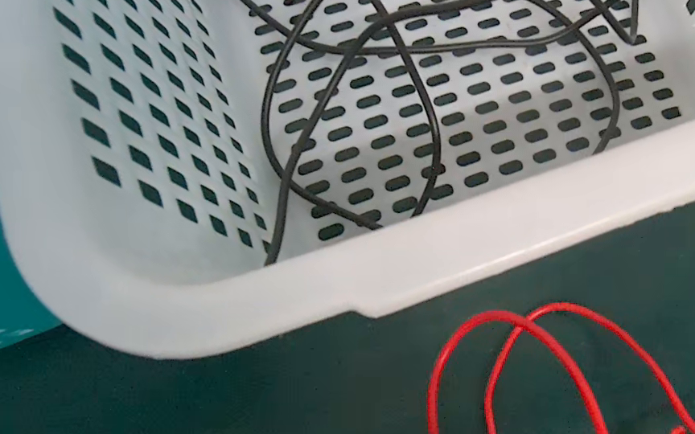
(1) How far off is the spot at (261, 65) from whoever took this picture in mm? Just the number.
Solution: 266
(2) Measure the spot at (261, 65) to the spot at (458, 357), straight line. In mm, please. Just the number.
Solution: 147
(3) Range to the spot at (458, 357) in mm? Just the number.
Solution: 207
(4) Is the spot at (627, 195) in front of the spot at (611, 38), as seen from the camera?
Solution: Yes
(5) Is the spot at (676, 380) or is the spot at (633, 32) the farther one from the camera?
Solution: spot at (633, 32)
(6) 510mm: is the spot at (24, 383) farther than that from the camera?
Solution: No
